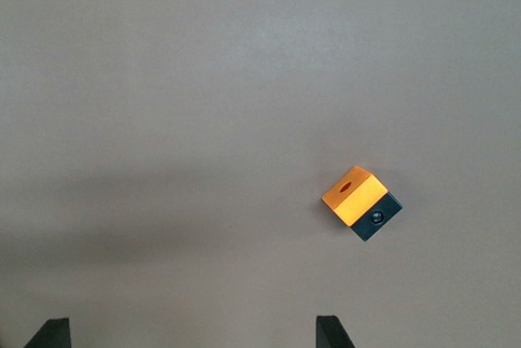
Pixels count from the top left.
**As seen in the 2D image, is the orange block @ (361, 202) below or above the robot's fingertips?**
In the 2D image, the orange block @ (361, 202) is above the robot's fingertips.

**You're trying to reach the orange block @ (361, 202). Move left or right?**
The lateral correction needed for the orange block @ (361, 202) is to the right.

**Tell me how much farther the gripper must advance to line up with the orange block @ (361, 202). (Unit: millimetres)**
Along where the gripper points, the separation between its tips and the orange block @ (361, 202) is 395 mm.

